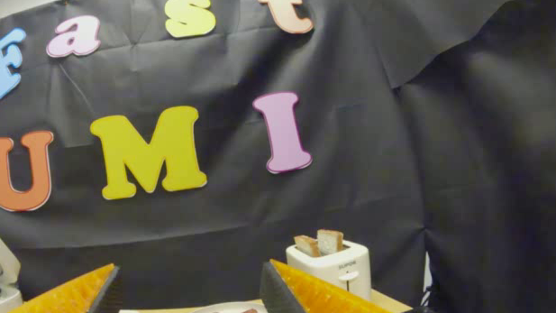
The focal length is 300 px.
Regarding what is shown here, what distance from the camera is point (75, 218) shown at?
74.7 cm

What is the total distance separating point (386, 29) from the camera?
1.00 metres

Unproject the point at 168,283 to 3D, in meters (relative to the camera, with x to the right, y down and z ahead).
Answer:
(-0.323, 0.471, 0.804)

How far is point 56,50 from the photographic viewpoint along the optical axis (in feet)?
2.59

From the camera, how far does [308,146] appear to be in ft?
3.21

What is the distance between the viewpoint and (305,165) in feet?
3.16

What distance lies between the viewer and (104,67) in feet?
2.76

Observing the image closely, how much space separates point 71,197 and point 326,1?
53.13 inches

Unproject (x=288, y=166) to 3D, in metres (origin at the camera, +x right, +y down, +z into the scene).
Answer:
(0.037, 0.036, 0.954)

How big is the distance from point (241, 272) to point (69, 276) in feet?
1.90

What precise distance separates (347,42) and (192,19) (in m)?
0.62

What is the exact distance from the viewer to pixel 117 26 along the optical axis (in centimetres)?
88.4

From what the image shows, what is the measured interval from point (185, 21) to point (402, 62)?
32.95 inches

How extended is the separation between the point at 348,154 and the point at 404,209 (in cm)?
31.7

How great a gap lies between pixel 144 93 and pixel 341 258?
2.638ft

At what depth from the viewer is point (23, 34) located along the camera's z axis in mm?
758

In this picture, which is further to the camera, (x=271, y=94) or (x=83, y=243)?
(x=271, y=94)

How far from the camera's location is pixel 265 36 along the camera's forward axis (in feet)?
3.28

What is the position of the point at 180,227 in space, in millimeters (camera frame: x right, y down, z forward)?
(-295, 257, 850)

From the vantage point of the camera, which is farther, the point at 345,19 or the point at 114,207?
the point at 345,19

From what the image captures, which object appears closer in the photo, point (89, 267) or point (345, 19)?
point (89, 267)
